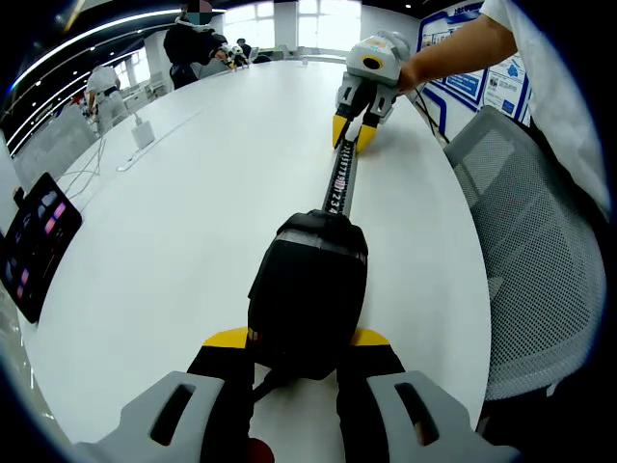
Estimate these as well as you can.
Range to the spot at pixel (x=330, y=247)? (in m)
Around 0.072 m.
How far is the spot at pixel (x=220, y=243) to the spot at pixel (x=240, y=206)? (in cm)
My estimate is 4.8 cm.
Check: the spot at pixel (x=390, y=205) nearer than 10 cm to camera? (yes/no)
No.
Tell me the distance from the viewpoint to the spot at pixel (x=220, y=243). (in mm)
Looks like 178 mm.
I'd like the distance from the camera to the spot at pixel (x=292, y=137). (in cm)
The depth is 30.0 cm.
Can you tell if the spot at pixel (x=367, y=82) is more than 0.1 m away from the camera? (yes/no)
Yes.
